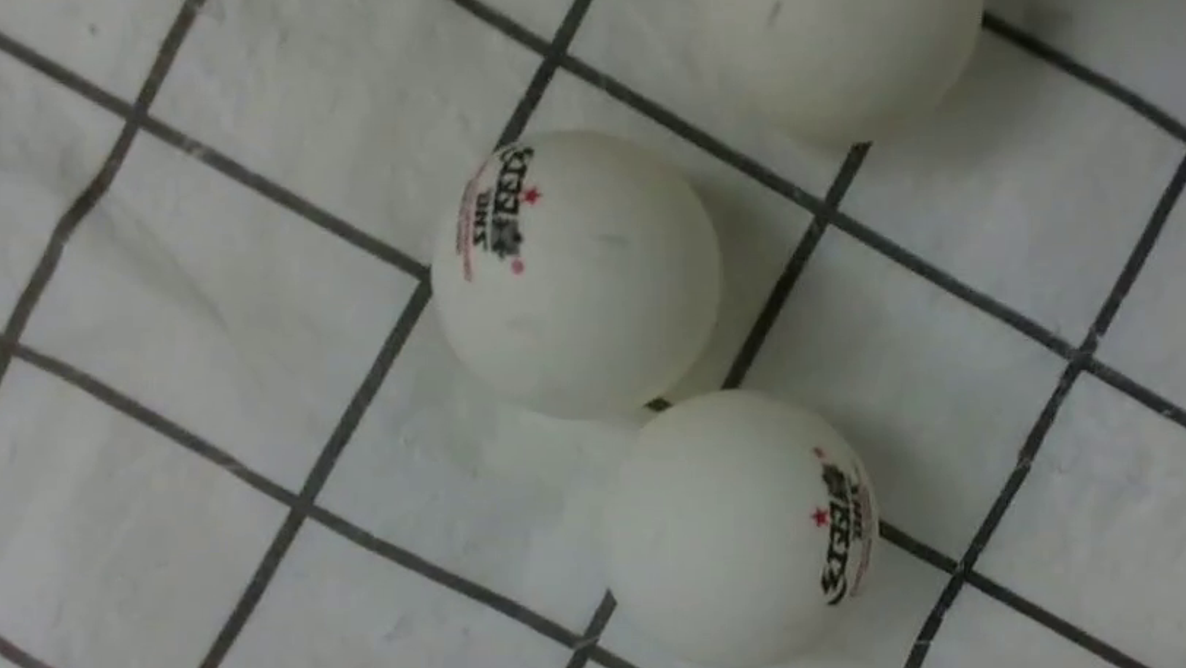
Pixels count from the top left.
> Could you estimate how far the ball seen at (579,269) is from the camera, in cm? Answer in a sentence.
The picture puts the ball seen at (579,269) at a depth of 16.7cm.
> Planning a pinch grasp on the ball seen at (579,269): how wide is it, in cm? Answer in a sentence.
The breadth of the ball seen at (579,269) is about 3.6cm.
